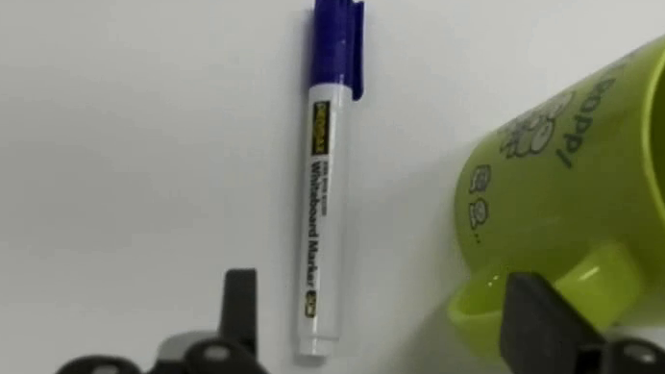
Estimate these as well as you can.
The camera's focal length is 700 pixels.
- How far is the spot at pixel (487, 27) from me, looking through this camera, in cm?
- 28.8 cm.
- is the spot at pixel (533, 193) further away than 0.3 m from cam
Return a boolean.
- False
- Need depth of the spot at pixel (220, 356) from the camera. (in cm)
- 11.9 cm.
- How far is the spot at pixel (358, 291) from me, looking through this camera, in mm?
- 248 mm.
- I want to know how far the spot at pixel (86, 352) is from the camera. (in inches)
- 8.4 in.
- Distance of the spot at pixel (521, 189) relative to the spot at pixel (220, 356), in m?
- 0.136 m.
